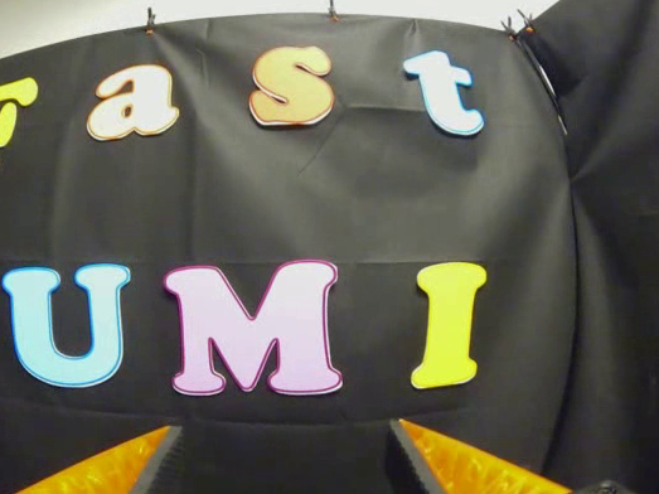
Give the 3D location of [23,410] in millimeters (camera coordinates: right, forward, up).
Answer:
(-716, 705, -443)

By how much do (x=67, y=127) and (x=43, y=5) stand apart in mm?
649

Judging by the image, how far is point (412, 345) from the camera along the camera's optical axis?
0.807m

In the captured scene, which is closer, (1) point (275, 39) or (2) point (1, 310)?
(2) point (1, 310)

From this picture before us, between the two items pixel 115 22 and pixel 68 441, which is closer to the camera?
pixel 68 441

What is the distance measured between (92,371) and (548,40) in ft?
4.769

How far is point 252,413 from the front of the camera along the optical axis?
0.765m

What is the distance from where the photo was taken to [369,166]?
855mm

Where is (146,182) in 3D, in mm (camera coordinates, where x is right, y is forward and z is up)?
(-387, 813, 164)

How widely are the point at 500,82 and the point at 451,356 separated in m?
0.768

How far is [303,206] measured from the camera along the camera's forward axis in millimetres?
832

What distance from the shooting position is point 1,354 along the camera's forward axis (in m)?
0.715

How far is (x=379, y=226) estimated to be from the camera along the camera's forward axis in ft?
2.746

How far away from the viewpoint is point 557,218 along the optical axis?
86.4 centimetres

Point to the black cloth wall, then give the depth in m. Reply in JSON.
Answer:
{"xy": [251, 208], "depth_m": 0.823}

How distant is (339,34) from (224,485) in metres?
1.233

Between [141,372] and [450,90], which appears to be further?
[450,90]

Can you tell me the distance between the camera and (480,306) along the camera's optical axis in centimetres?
82.8
